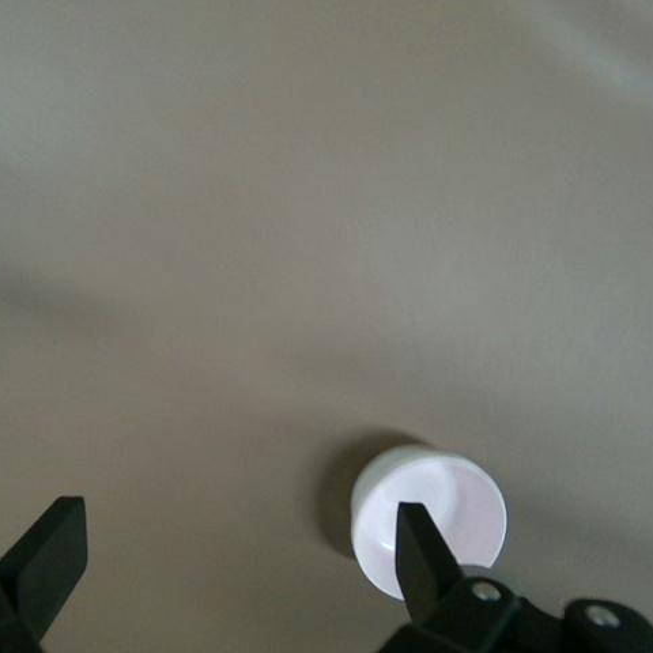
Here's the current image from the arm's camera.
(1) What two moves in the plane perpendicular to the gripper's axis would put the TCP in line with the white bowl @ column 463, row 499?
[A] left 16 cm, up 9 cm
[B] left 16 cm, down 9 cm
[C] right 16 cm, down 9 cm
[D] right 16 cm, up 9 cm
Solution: [C] right 16 cm, down 9 cm
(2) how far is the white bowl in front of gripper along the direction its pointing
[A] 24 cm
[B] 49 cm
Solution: [A] 24 cm
